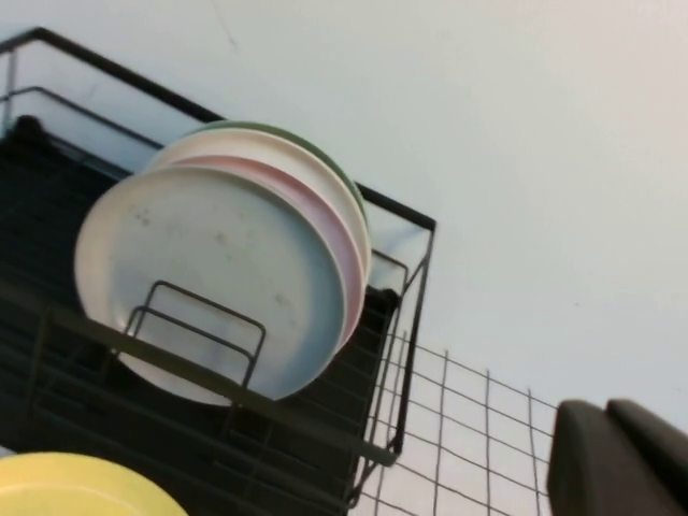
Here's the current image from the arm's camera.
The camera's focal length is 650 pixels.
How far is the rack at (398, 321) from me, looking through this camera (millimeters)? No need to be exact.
approximately 637 mm
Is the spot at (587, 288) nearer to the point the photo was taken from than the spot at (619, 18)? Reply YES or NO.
NO
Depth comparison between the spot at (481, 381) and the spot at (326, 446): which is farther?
the spot at (481, 381)
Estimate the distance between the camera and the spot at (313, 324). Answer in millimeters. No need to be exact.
approximately 451 mm
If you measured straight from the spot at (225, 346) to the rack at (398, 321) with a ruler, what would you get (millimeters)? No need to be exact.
approximately 216 mm
